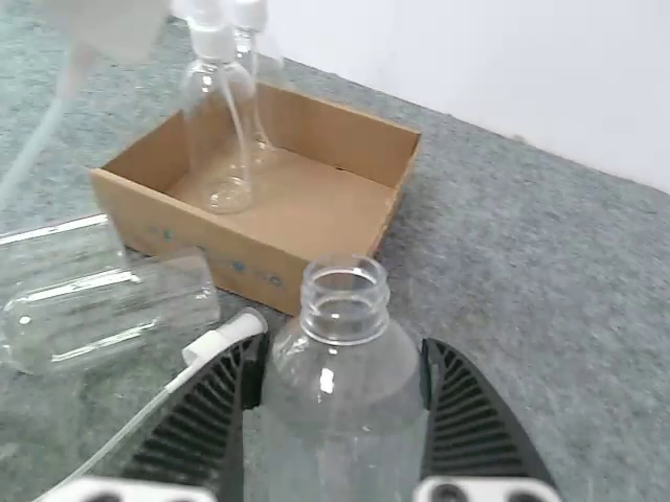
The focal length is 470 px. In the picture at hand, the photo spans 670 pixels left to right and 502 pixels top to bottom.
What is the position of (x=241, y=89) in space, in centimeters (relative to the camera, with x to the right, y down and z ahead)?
(-6.0, -9.3, 27.2)

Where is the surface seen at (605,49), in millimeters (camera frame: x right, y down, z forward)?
(213, -166, 387)

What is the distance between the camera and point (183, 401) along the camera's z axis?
9.4 centimetres

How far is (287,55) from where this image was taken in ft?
1.68

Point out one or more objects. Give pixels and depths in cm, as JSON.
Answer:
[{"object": "bare bottle", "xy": [106, 303], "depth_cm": 26.5}]

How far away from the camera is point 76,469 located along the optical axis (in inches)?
8.08

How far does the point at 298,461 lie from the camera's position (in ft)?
0.37

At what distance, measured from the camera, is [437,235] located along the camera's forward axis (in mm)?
347

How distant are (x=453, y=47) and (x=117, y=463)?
44.4 centimetres

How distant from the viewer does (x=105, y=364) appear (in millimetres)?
241

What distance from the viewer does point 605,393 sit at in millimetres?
274

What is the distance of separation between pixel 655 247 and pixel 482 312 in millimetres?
181

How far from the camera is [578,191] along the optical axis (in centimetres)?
41.6

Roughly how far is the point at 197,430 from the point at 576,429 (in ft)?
0.76

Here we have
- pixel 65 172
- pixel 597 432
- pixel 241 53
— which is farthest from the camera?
pixel 65 172

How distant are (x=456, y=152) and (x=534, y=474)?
0.38 m

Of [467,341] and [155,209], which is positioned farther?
[467,341]

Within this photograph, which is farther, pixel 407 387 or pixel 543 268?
pixel 543 268
